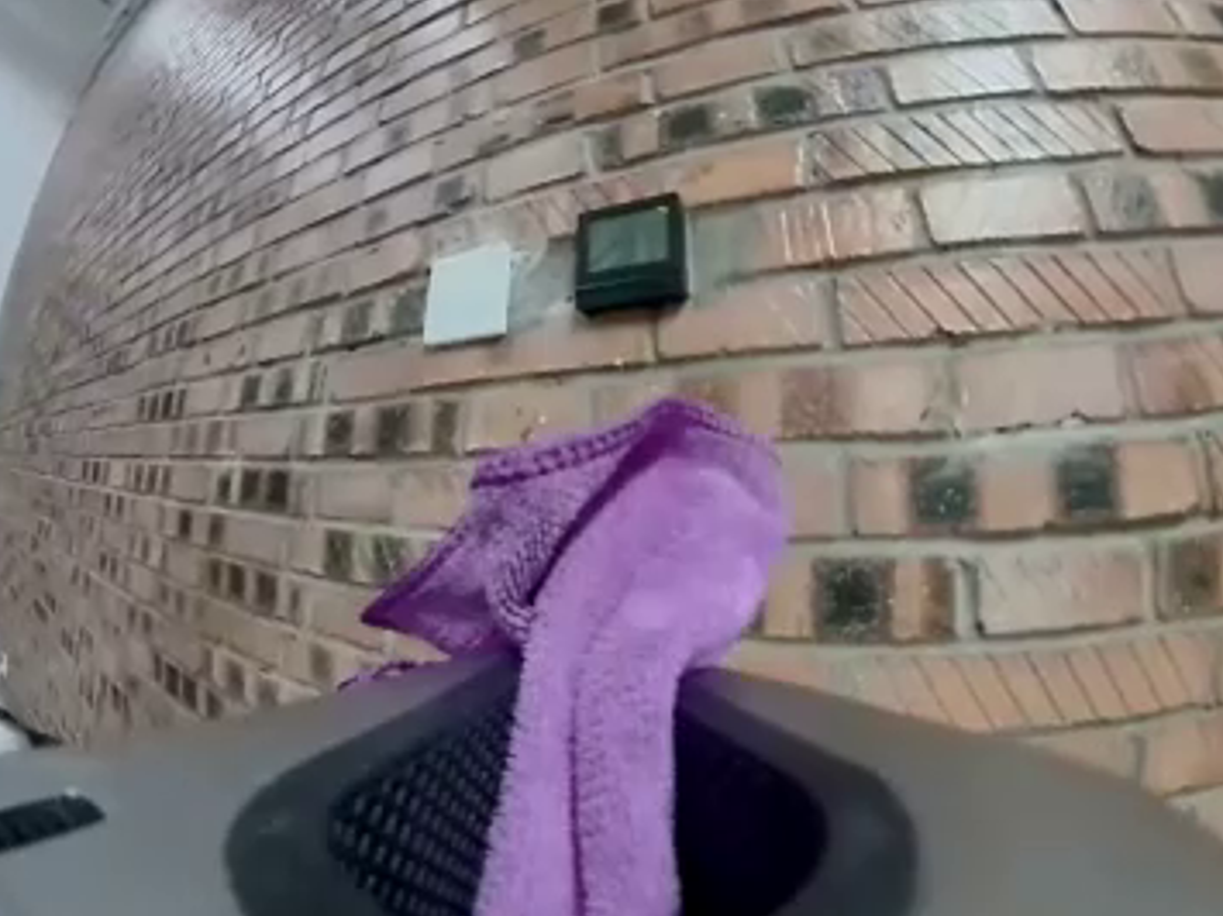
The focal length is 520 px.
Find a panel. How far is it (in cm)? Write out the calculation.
Pixel: (635, 256)
Edge pixels: (572, 263), (685, 250)
Span in the image = √((685 - 572)² + (263 - 250)²) = 114 px
Real span ≈ 9.1 cm
Distance from the camera = focal length · real span / span in the image = 520 · 9.1 / 114 = 41.5 cm
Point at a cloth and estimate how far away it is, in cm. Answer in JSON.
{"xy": [594, 693], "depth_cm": 8.6}
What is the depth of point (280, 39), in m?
0.895
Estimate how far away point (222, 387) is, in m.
0.665
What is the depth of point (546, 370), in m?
0.418
